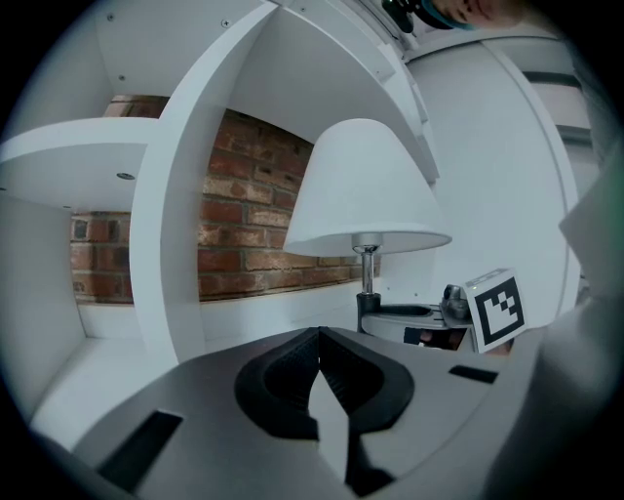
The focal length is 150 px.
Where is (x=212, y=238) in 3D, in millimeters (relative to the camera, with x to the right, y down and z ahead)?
(-233, -29, 299)

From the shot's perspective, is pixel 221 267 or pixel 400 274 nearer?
pixel 221 267

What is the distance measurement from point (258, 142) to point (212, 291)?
1.334 feet

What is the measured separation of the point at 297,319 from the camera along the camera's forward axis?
0.37 meters

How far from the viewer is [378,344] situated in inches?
2.95

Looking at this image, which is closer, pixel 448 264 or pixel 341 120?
pixel 341 120

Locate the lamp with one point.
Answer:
(366, 195)

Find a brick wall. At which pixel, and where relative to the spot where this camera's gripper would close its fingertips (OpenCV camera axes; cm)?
(239,224), offset (-19.0, -12.0, 22.6)

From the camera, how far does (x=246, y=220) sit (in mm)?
345

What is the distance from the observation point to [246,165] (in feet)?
1.07

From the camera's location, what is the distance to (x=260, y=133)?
0.33 m

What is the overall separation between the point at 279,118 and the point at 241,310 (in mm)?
445

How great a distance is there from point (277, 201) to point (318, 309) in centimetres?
32.9

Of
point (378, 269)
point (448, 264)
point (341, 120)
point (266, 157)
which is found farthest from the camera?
point (378, 269)

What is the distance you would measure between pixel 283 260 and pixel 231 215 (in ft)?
0.60

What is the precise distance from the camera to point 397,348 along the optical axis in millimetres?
67

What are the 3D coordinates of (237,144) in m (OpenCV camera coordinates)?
(-0.195, -0.275, 0.303)

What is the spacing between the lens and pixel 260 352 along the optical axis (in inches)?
2.62

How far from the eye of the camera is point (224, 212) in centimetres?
31.1
